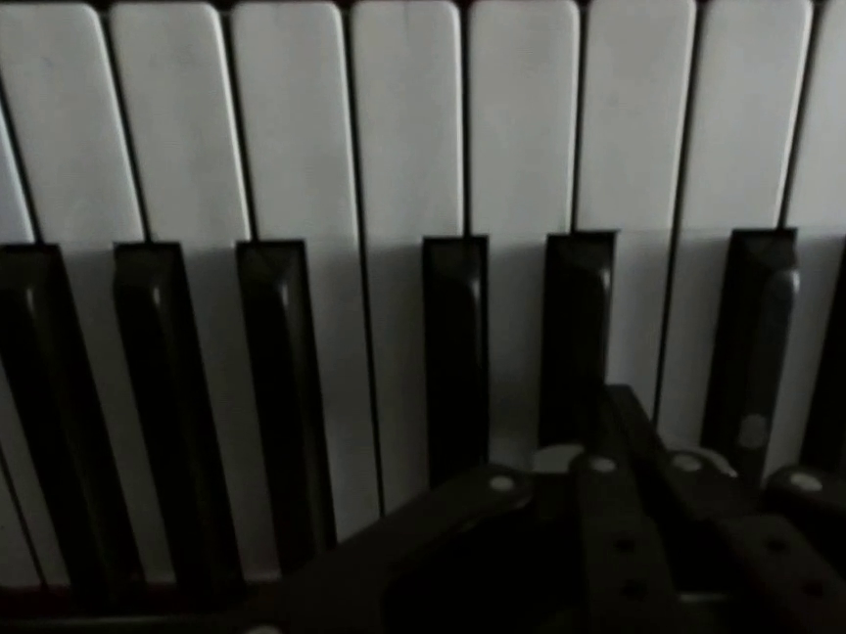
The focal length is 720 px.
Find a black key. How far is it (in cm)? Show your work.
Location: (580, 313)
Opposite edges: (572, 441), (580, 232)
Apparent size = √((580 - 572)² + (441 - 232)²) = 209 px
Physical size ≈ 4.9 cm
Distance from the camera = focal length × physical size / apparent size = 720 × 4.9 / 209 = 16.9 cm
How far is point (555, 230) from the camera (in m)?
0.161
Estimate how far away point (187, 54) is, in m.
0.145
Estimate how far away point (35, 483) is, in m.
0.186
